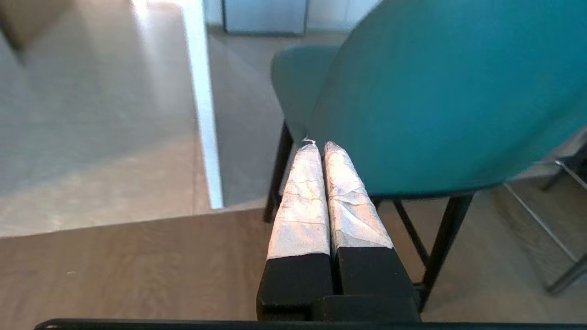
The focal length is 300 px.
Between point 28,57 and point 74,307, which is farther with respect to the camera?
point 28,57

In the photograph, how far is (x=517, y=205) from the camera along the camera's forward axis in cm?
123.6

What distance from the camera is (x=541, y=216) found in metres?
1.21

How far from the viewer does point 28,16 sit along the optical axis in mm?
1709

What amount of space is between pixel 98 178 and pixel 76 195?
9.4 centimetres

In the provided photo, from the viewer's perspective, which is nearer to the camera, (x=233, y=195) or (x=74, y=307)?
(x=74, y=307)

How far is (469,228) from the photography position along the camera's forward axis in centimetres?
112.2

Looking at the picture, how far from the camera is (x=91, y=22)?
6.671ft

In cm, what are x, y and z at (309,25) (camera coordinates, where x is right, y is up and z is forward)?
(11.0, 116.5, 234.8)

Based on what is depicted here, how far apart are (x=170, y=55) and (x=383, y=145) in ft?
6.06

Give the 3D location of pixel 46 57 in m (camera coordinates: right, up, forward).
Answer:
(-1.414, 0.645, 1.645)

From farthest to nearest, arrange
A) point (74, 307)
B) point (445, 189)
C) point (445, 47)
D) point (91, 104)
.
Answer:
1. point (91, 104)
2. point (74, 307)
3. point (445, 189)
4. point (445, 47)

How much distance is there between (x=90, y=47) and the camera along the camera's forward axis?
1776mm

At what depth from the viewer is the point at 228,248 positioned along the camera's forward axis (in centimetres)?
94.6

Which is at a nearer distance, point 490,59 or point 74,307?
point 490,59

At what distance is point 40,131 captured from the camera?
122.2cm

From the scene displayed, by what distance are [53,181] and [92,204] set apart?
19.6cm

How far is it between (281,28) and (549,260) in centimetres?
208.1

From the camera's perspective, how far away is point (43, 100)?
1370mm

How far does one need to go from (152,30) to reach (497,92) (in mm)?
2304

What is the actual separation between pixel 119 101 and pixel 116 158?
427mm

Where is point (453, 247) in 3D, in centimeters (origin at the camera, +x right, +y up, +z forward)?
(55.9, -27.2, 104.8)

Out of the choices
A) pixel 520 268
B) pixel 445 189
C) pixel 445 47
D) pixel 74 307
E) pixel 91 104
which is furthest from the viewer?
pixel 91 104
